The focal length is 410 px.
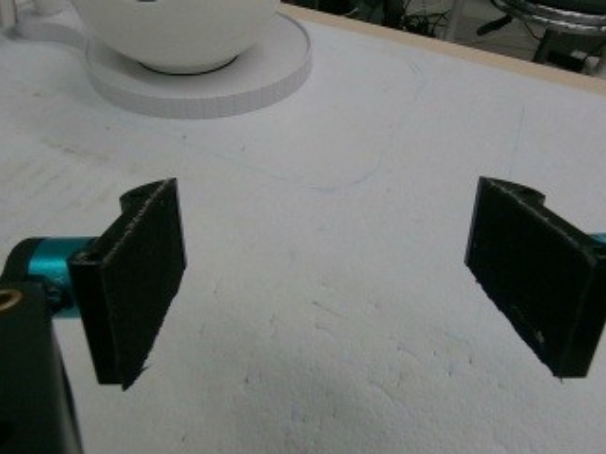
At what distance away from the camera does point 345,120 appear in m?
0.27

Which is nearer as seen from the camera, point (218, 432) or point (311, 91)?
point (218, 432)

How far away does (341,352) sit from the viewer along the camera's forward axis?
0.16 meters

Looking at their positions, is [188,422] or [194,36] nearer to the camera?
[188,422]

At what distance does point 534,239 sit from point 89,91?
0.29m

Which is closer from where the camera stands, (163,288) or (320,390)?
(163,288)

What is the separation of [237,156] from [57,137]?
4.36 inches

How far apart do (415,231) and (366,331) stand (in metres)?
0.06

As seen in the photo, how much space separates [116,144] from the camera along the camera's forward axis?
0.792ft

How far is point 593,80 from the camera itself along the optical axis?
357 millimetres

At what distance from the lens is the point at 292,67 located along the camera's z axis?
28.6 cm

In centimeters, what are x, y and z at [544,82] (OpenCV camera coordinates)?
(18.5, -11.1, 31.8)

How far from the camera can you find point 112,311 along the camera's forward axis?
0.07 metres

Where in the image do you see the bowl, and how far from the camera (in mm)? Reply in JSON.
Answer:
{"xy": [178, 29], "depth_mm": 227}

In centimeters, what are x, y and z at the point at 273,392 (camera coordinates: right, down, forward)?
(-1.1, 6.0, 15.0)

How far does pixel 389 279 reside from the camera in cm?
18.6

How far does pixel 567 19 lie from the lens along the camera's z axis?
0.82 meters

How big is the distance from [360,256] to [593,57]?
2028 millimetres
